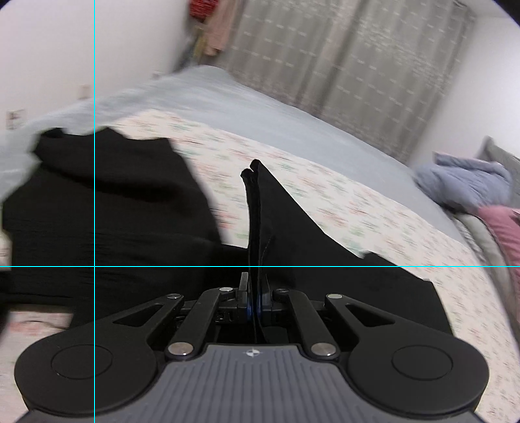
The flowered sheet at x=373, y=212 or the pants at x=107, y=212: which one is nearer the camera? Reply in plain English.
the pants
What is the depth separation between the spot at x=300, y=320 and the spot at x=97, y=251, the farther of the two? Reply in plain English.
Looks like 10.5 cm.
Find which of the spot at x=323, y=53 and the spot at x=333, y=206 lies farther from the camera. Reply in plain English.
The spot at x=323, y=53 sits farther back.
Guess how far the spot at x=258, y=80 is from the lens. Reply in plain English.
Roughly 180.6 cm from the viewpoint.
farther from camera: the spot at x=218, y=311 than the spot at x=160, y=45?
Nope
